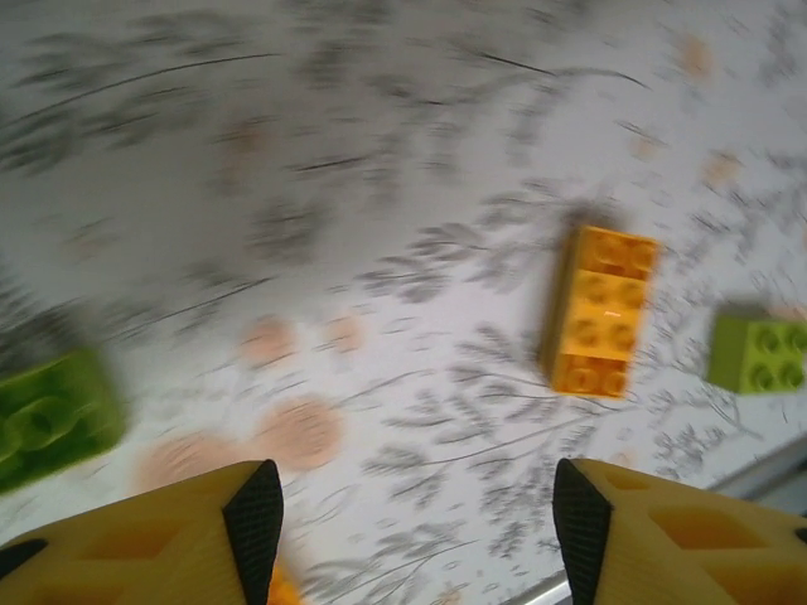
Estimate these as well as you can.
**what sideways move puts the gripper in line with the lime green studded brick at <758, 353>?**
14.5 cm right.

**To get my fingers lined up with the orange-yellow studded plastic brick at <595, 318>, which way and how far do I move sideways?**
6.7 cm right.

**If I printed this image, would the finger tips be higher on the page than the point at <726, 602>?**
Yes.

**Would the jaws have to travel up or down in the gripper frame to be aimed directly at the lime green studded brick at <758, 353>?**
Down.

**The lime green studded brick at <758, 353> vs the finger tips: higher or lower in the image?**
Higher.

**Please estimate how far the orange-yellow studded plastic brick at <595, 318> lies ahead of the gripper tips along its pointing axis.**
Around 9.2 cm.

